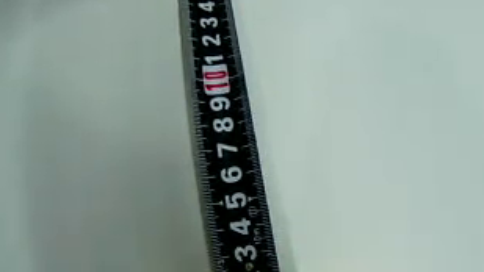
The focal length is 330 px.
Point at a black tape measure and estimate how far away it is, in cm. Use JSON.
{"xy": [227, 161], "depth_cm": 12.3}
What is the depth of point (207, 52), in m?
0.133
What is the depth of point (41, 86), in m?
0.149
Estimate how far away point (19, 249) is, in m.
0.130
